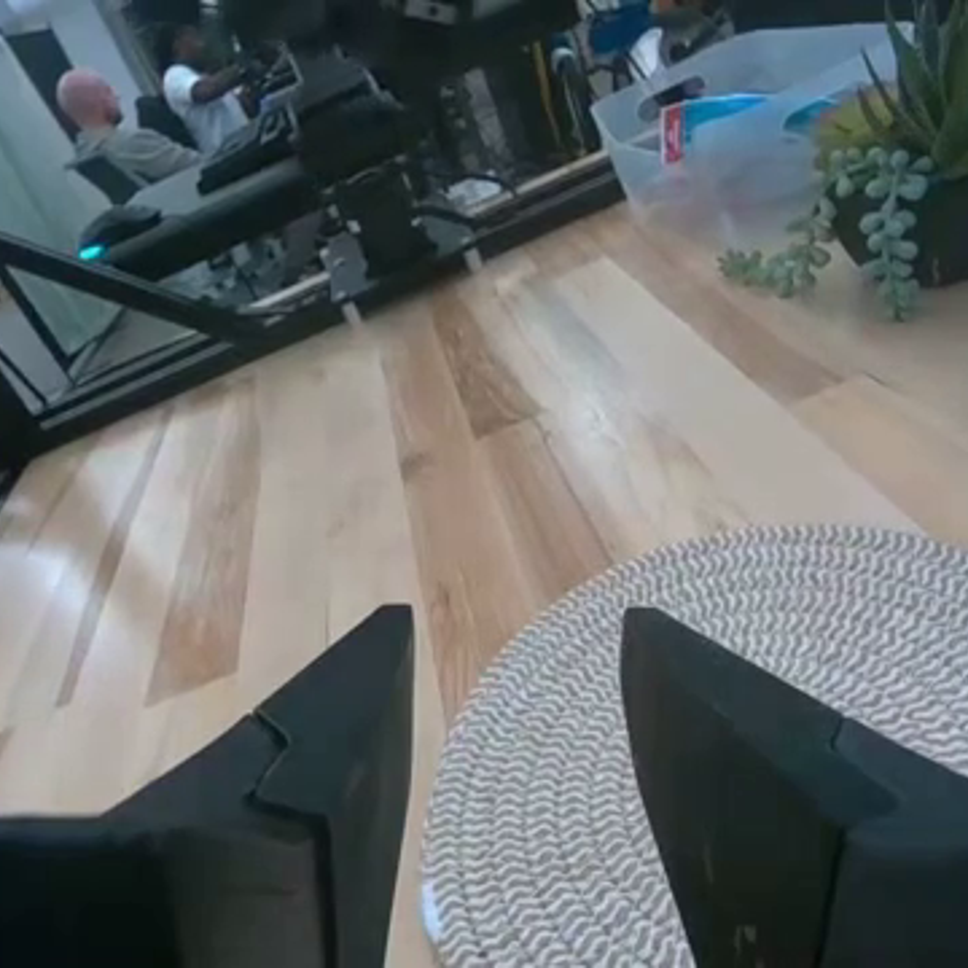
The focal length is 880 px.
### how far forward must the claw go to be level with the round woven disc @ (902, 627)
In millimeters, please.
125 millimeters

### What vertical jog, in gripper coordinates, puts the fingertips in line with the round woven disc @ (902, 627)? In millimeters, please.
Down by 69 millimeters

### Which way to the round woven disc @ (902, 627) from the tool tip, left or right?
Right

